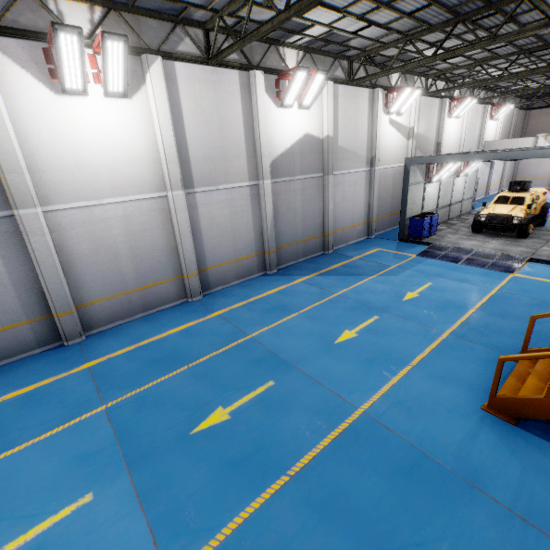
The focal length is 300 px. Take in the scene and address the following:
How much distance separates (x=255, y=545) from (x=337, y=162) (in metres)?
15.0

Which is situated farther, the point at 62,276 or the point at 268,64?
the point at 268,64

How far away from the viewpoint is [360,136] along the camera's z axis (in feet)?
51.8

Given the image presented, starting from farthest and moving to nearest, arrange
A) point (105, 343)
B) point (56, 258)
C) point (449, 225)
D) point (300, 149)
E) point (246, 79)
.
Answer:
point (449, 225)
point (300, 149)
point (246, 79)
point (105, 343)
point (56, 258)

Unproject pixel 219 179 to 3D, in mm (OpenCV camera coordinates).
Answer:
(-2091, -3637, 11220)

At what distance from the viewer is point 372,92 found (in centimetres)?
1558

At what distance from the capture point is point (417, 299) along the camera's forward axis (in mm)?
10353

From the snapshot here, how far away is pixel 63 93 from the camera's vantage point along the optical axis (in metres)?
7.67

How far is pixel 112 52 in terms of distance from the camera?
7.53 metres

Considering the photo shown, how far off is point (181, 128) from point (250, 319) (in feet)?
22.4

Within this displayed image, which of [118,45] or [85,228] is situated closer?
[118,45]

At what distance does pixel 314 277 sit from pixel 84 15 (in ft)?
35.9

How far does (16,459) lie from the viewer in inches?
216

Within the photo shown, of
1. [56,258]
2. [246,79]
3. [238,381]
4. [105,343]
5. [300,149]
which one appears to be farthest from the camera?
[300,149]

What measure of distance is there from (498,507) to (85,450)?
689 cm

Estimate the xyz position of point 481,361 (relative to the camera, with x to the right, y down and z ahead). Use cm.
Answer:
(495, 208, 715)

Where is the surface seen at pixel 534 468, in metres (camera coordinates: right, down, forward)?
(4.13, 3.07, 4.73)

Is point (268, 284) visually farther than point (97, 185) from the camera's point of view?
Yes

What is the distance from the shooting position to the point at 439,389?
21.0 ft

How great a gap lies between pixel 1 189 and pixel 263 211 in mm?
8302

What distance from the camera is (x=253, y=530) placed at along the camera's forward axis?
13.7ft

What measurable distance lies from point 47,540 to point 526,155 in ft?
58.3

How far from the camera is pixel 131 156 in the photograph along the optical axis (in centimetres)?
917
